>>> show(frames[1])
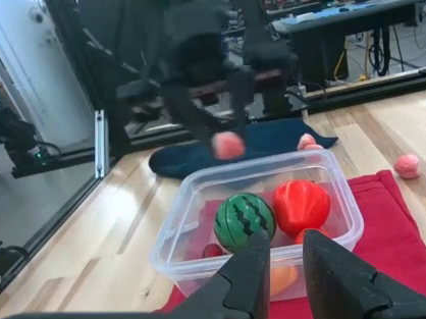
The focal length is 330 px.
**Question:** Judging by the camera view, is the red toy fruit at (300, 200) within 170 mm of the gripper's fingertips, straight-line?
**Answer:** no

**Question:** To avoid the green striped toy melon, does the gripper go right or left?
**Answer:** right

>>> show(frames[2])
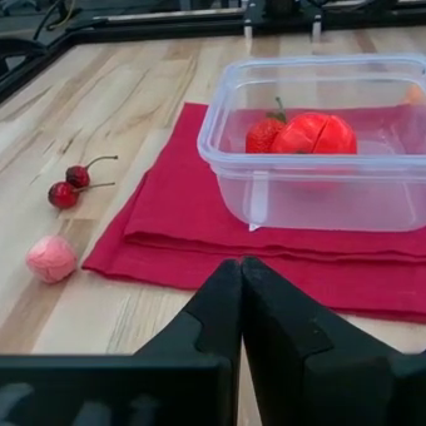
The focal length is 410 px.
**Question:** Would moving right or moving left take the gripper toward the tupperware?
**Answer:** right

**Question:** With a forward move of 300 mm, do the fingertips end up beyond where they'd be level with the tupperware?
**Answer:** yes

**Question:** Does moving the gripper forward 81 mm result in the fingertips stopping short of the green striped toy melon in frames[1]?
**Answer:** yes

